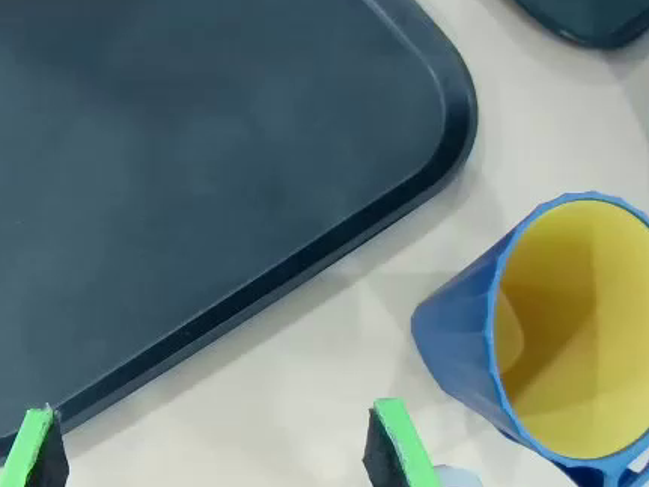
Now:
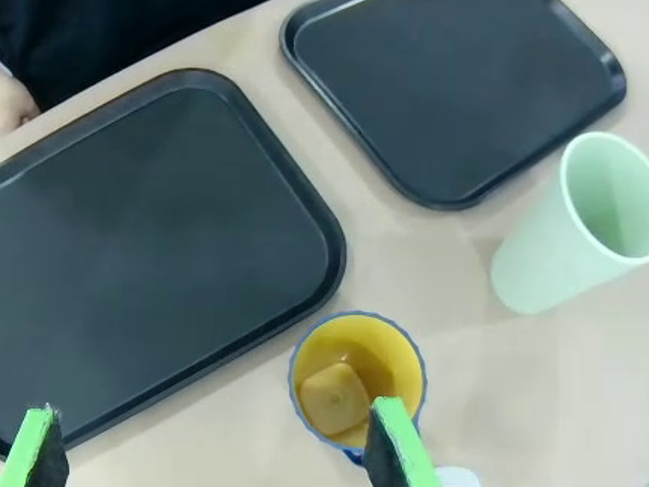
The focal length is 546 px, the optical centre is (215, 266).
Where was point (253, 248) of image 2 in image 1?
[326, 91]
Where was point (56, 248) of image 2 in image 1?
[7, 116]
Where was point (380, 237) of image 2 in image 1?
[510, 78]
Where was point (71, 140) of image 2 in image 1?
out of view
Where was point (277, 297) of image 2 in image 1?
[372, 169]
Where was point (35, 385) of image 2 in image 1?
out of view
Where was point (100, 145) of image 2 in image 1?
out of view
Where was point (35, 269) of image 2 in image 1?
out of view
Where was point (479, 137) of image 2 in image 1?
out of view
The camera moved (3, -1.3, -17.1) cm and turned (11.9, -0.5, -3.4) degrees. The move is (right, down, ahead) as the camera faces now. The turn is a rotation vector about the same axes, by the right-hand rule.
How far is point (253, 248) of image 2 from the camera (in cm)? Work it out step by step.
Match in image 1: (326, 91)
Lens distortion: too large to triangulate
Depth ≈ 44.0 cm
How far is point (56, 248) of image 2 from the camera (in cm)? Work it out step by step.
Match in image 1: (7, 116)
Lens distortion: too large to triangulate
Depth ≈ 45.9 cm
